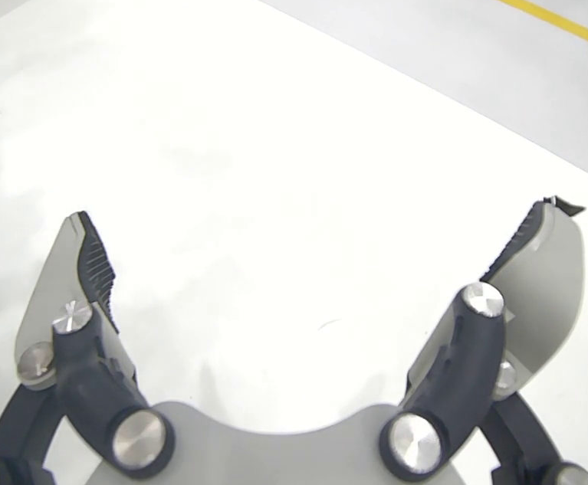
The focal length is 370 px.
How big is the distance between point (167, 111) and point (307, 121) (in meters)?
0.16

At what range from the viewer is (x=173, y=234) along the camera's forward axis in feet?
1.13

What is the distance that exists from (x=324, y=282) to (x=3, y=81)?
449 millimetres

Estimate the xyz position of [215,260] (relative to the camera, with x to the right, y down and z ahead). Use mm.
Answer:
(-76, 16, 338)

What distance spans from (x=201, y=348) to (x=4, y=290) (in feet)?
0.60

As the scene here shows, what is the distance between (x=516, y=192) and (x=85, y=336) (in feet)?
1.33

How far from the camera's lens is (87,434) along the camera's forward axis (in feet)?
0.23

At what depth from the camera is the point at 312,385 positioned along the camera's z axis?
0.30 m

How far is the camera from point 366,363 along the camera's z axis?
31.2cm

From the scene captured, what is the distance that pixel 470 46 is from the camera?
1.38 meters

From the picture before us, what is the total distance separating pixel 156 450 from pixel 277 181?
32.1cm

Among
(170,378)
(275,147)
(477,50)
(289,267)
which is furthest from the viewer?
(477,50)

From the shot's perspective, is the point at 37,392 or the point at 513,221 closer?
the point at 37,392

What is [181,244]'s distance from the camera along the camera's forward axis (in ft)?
1.12

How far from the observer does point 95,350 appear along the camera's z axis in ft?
0.27

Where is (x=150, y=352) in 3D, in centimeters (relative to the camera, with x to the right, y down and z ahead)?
(-12.0, 8.9, 30.9)

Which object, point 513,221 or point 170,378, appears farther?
point 513,221

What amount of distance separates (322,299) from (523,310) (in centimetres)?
24.9

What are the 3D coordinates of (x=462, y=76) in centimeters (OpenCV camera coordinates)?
(62.1, -61.6, 130.1)

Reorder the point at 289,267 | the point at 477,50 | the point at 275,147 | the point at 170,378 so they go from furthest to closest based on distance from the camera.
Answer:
the point at 477,50 > the point at 275,147 > the point at 289,267 > the point at 170,378

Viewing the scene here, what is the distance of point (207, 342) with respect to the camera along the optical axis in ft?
1.03

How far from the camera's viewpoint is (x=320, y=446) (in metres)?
0.07

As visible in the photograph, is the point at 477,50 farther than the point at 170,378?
Yes
